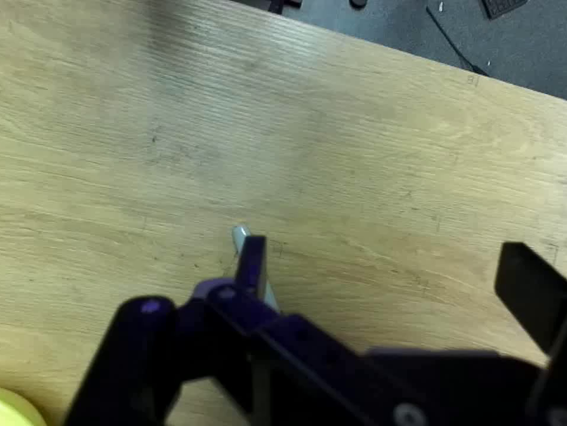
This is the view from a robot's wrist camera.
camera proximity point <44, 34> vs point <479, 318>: point <44, 34>
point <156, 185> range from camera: 38 cm
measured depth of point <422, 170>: 40 cm
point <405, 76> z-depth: 39 cm
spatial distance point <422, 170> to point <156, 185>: 24 cm
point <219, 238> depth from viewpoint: 39 cm
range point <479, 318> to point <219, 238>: 26 cm
